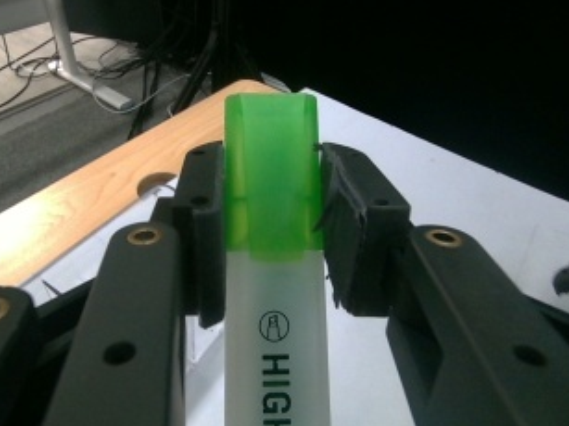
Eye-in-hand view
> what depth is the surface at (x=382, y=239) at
7.3 cm
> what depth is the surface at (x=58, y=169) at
130.7 cm
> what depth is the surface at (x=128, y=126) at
153.6 cm
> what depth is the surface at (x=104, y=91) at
164.2 cm
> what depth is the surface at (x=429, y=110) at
117.8 cm
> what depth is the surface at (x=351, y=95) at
128.8 cm
